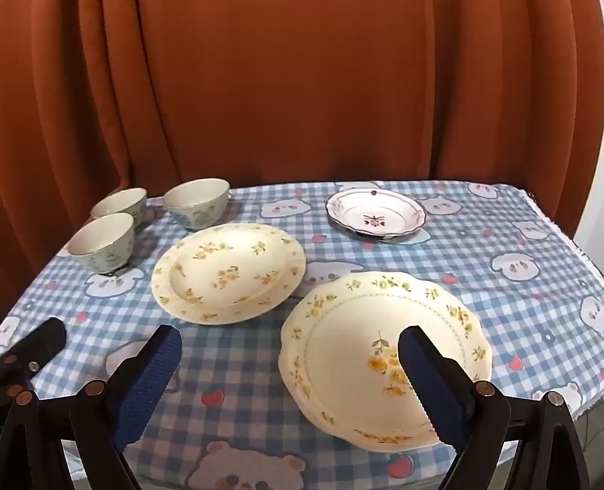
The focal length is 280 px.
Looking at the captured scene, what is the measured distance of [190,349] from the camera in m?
0.286

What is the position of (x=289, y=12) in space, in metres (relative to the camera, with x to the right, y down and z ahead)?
(-0.018, -0.455, 0.416)

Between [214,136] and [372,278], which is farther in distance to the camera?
[214,136]

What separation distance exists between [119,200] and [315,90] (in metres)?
0.473

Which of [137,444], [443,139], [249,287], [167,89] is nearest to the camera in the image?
[137,444]

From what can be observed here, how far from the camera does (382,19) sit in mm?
418

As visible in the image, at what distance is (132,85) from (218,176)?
0.991ft

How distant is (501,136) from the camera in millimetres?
575

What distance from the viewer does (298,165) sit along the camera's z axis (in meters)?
0.631

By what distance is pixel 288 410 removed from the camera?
0.753ft

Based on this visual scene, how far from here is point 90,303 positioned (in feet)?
1.111

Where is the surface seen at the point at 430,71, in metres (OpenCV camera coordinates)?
(0.278, -0.369, 0.477)

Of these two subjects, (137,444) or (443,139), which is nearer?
(137,444)

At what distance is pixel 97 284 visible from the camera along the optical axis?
0.372 m

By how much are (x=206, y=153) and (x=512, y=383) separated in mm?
688

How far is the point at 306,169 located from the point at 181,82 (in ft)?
1.131

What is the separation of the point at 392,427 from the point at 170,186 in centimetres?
66.3

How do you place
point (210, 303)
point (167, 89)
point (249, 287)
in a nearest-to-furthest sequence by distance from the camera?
point (210, 303)
point (249, 287)
point (167, 89)

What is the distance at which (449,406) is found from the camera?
0.067 meters

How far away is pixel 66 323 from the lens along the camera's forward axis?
11.83 inches

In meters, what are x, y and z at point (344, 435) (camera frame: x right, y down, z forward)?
(0.033, 0.143, 0.177)

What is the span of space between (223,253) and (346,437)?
1.030ft
